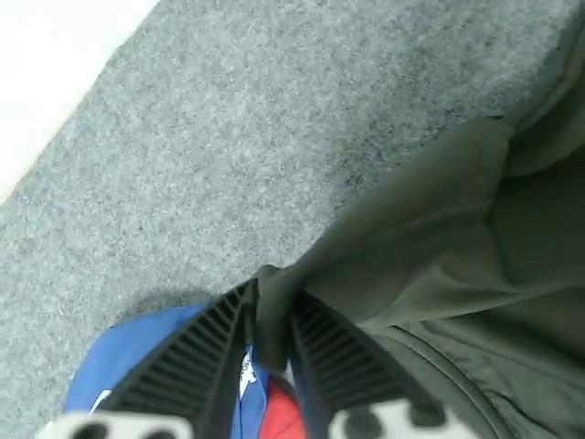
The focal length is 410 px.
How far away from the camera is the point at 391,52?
237 mm

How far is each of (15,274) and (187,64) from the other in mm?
253

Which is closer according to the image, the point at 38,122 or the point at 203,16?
the point at 203,16

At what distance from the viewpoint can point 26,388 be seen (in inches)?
14.56

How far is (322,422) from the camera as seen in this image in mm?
80

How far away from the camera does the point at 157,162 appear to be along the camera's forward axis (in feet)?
1.014

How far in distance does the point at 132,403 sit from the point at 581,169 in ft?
0.654

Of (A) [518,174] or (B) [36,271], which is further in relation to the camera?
(B) [36,271]

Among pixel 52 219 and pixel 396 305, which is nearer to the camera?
pixel 396 305

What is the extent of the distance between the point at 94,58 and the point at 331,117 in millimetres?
210

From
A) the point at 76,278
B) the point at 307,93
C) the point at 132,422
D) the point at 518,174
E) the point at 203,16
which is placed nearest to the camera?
the point at 132,422

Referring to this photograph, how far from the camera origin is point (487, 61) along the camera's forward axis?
0.706 feet

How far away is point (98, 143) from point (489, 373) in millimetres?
318

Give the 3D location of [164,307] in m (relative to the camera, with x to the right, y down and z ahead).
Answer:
(-0.093, 0.064, 0.304)

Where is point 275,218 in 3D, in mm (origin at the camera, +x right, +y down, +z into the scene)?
(-10, -1, 266)

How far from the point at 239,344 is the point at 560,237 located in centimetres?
15.6

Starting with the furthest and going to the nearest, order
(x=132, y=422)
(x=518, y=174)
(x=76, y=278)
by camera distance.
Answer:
(x=76, y=278) > (x=518, y=174) > (x=132, y=422)

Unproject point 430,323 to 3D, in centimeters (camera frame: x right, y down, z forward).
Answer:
(7.0, 5.1, 20.7)

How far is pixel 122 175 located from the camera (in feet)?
1.063

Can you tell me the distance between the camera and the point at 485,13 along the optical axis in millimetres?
216

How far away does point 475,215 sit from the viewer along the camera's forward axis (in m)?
0.195

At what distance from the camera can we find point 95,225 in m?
0.336

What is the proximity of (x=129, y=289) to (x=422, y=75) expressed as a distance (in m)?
0.255
